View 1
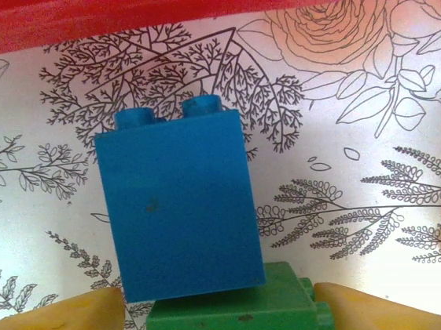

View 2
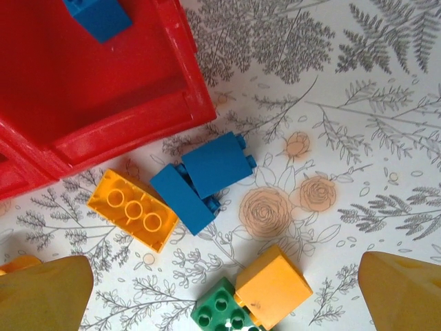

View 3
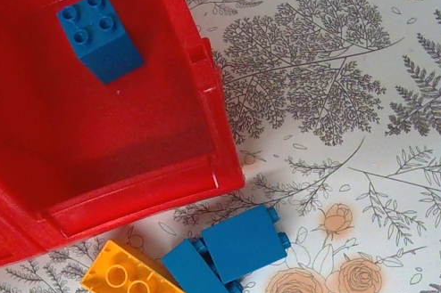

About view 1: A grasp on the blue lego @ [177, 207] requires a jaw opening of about 3.1 centimetres.
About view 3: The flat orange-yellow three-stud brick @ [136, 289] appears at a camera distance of 20.6 centimetres.
